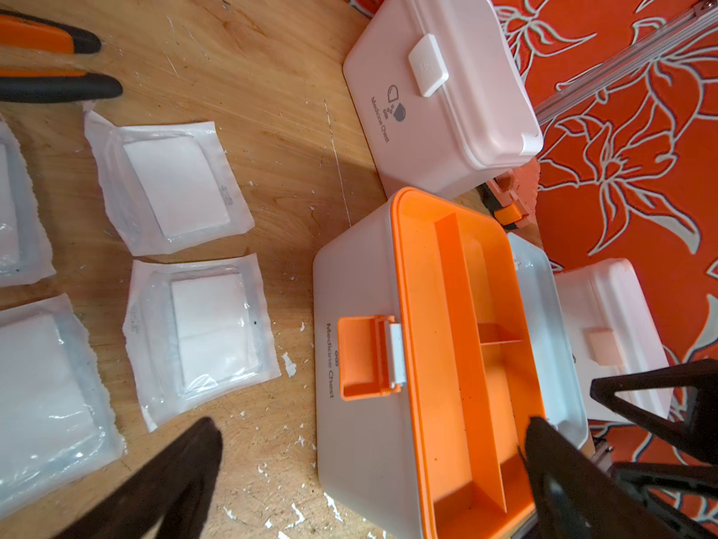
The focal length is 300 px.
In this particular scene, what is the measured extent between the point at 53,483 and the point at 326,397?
0.524ft

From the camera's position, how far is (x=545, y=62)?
615 mm

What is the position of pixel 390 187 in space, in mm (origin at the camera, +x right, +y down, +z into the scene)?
(41, -98, 381)

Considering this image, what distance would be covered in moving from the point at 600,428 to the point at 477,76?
725 millimetres

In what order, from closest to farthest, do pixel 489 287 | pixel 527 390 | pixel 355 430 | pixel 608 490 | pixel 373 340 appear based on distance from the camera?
pixel 608 490 → pixel 373 340 → pixel 355 430 → pixel 527 390 → pixel 489 287

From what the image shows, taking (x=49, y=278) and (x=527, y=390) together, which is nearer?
(x=49, y=278)

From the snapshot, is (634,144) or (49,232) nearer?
(49,232)

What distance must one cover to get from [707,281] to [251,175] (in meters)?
0.775

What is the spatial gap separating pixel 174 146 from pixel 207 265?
3.74 inches

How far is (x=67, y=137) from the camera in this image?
0.708 feet

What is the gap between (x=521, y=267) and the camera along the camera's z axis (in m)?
0.380

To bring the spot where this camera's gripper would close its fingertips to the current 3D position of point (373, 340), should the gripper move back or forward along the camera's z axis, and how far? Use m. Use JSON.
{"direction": "forward", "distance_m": 0.094}

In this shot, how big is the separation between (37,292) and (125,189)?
75 mm

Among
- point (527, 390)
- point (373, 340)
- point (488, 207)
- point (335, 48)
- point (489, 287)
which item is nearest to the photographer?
point (373, 340)

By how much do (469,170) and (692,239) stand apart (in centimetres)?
55.9

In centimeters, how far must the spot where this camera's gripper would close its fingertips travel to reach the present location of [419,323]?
13.5

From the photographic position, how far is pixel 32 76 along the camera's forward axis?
198 millimetres

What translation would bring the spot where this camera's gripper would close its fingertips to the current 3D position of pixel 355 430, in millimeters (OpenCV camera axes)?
(-7, 58, 119)

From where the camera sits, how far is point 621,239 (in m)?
0.615

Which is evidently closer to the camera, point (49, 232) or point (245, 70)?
point (49, 232)

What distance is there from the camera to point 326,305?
0.268 m

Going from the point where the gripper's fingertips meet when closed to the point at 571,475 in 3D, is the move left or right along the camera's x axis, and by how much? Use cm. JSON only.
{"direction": "right", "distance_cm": 4.6}

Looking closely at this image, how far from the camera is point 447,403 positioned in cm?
22.3

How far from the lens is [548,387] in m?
0.358

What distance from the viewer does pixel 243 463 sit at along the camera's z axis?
0.232 metres

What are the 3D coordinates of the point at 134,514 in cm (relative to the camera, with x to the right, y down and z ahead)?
(-4.7, 4.8, 6.7)

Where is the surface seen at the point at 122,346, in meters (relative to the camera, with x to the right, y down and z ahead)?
(-0.155, 0.047, 0.209)
